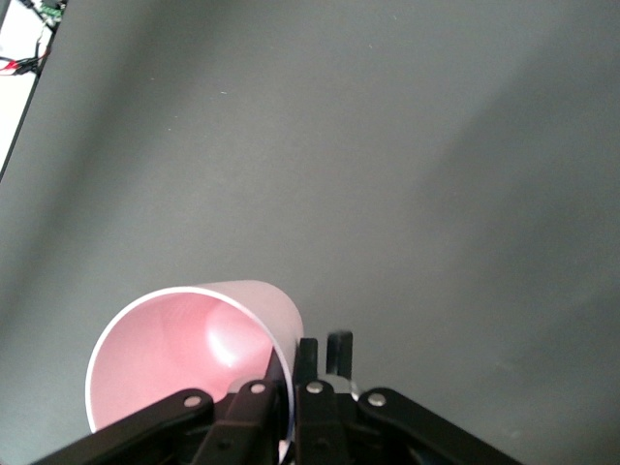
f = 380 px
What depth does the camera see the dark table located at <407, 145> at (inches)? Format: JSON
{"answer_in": 19.9}
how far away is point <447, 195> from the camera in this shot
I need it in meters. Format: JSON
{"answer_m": 0.519}
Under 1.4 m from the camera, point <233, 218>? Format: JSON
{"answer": true}
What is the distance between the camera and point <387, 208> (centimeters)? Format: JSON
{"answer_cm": 54.0}
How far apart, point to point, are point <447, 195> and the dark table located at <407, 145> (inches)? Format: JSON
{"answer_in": 3.5}
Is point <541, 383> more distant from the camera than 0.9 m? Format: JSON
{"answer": false}
